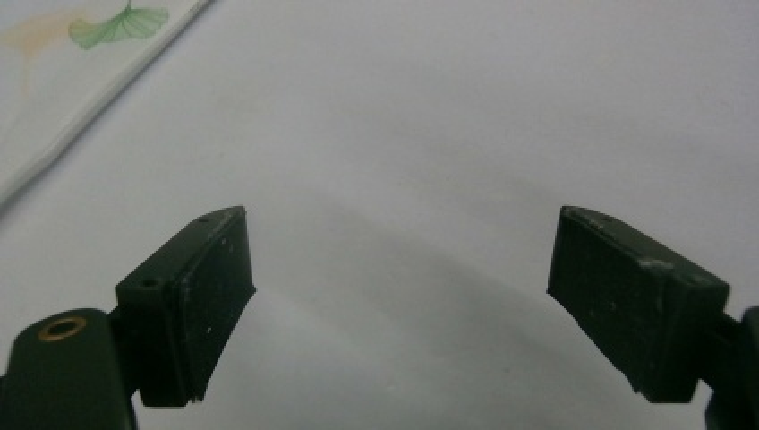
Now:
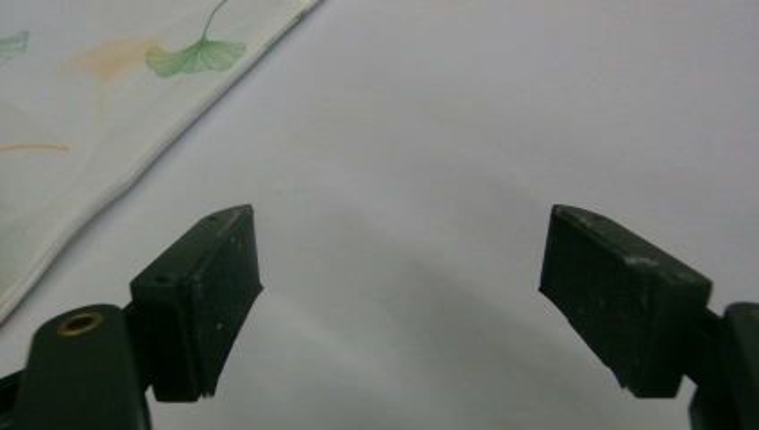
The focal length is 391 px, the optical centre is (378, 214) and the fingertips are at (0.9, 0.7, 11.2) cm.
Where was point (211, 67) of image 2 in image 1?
[133, 35]
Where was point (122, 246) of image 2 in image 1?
[47, 222]
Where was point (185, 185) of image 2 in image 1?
[109, 156]
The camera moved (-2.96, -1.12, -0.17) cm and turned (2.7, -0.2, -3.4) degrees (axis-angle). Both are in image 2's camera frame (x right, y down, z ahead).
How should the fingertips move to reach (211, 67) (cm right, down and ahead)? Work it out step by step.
In image 1: (133, 35)
Lens distortion: small
Without the rotation = (133, 35) rotated by (-2.7, 0.2, 3.4) degrees = (150, 43)
Shift in x = 150 - 211 = -61 px
Pixels from centre = 150 - 378 = -228 px
Depth = (focal length * move right - pixels from centre * move ahead) / shift = (391 * (-2.96) - (-228) * (-0.17)) / (-61) = (-1157.36 - 38.76) / (-61) = -1196.12 / (-61) = 19.6 cm
Right of the camera = (x - centre x) * depth / focal length = (211 - 378) * 19.6 / 391 = -8.4 cm
Down from the camera = (y - centre y) * depth / focal length = (67 - 214) * 19.6 / 391 = -7.4 cm
From the fingertips = (right, down, depth) - fingertips = (-8.4, -7.4, 19.6) - (0.9, 0.7, 11.2) = (-9.3, -8.1, 8.4) cm
Would closing now pinch that exact spot? no
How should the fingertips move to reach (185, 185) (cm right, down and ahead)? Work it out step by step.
In image 1: (109, 156)
Lens distortion: small
Without the rotation = (109, 156) rotated by (-2.7, 0.2, 3.4) degrees = (116, 159)
Shift in x = 116 - 185 = -69 px
Pixels from centre = 116 - 378 = -262 px
Depth = (focal length * move right - pixels from centre * move ahead) / shift = (391 * (-2.96) - (-262) * (-0.17)) / (-69) = (-1157.36 - 44.54) / (-69) = -1201.9 / (-69) = 17.4 cm
Right of the camera = (x - centre x) * depth / focal length = (185 - 378) * 17.4 / 391 = -8.6 cm
Down from the camera = (y - centre y) * depth / focal length = (185 - 214) * 17.4 / 391 = -1.3 cm
From the fingertips = (right, down, depth) - fingertips = (-8.6, -1.3, 17.4) - (0.9, 0.7, 11.2) = (-9.5, -2.0, 6.2) cm
Would closing now pinch that exact spot? no
